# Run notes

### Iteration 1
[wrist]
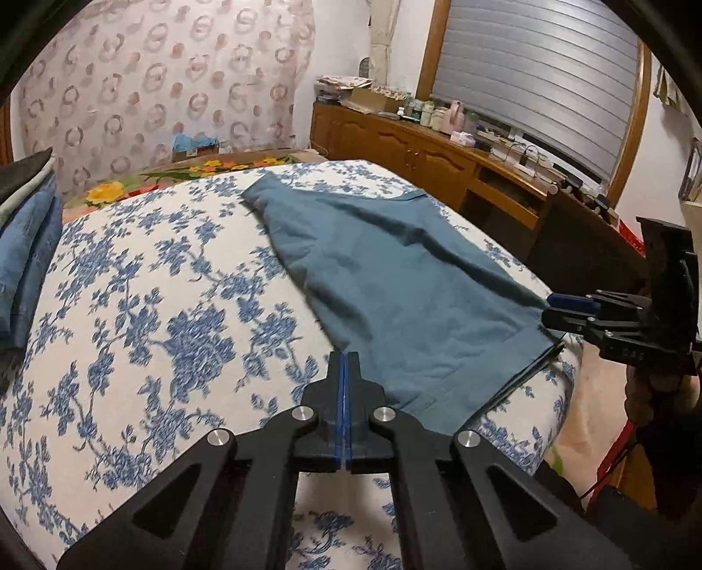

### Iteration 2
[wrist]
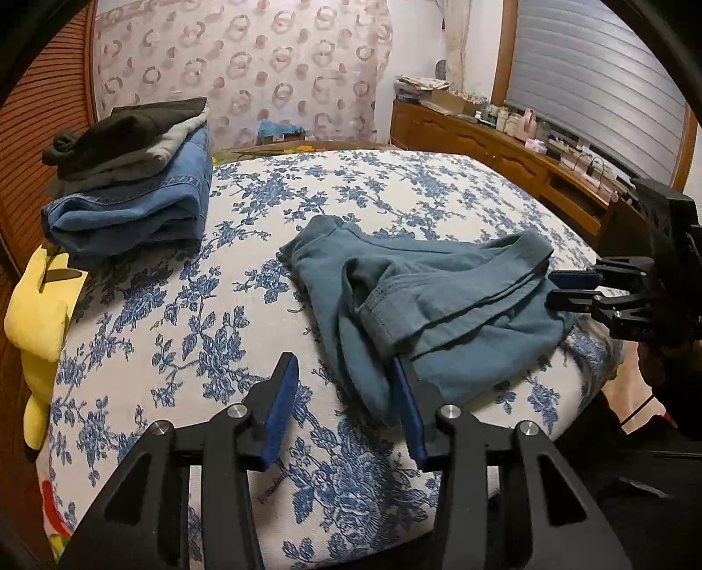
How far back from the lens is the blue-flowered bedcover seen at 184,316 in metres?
Approx. 0.163 m.
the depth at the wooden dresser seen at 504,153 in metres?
Approx. 1.153 m.
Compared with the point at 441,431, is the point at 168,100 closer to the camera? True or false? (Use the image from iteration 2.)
False.
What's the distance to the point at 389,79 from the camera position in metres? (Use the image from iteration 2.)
Approx. 1.646 m.
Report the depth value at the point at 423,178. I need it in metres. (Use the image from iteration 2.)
Approx. 0.356 m.
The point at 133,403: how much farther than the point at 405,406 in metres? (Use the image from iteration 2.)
Approx. 0.026 m.
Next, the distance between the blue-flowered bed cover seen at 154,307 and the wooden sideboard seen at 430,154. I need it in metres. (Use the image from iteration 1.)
Approx. 1.428 m.
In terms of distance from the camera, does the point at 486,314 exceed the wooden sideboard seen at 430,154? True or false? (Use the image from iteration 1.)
False.
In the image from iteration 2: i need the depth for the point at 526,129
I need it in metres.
Approx. 1.124 m.
